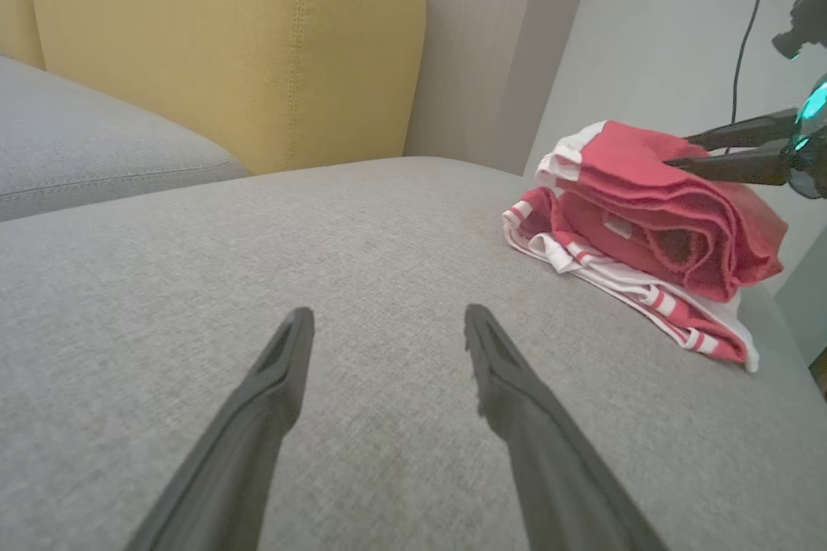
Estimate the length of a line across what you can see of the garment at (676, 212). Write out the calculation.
True span ≈ 14.2 cm
Endpoints: (553, 151), (781, 264)
Span in the image = √((781 − 553)² + (264 − 151)²) = 254 px
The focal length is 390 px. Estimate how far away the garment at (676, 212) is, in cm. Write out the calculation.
Depth = focal length × true span / span in the image = 390 × 14.2 / 254 = 21.8 cm
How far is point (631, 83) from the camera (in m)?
0.714
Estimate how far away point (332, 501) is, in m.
0.102
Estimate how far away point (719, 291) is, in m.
0.213
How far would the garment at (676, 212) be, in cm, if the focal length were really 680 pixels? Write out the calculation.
Depth = focal length × true span / span in the image = 680 × 14.2 / 254 = 38.0 cm
